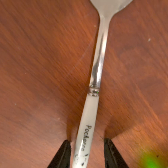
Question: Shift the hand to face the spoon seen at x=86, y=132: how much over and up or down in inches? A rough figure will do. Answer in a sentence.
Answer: You'd go 0 inches left and 1 inch up.

